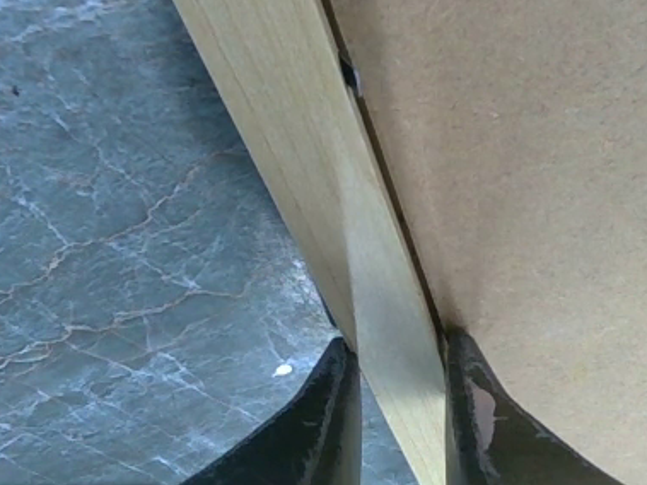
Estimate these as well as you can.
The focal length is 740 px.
**Question:** In three-dimensional space, how far apart are the spot at 405,291 and the spot at 219,289 in cm? Just the number.
**Answer:** 3.5

**Question:** Compare the spot at 219,289 with the spot at 632,67: which one is closer to the camera?
**Answer:** spot at 632,67

**Question:** State how much farther from the camera the spot at 405,291 is than the spot at 277,146. [cm] Just the number.
**Answer:** 2.5

**Question:** camera to the spot at 485,268 distance pls
[cm] Just the number.
**Answer:** 14.2

**Question:** Between the spot at 277,146 and the spot at 362,328, how far is it in cm? Just the number.
**Answer:** 4.8

**Question:** Find the depth of the spot at 586,432. [cm] Just the number.
**Answer:** 18.6

**Question:** Checking: how far is the spot at 362,328 from my camera right now in cm? Just the number.
**Answer:** 14.7

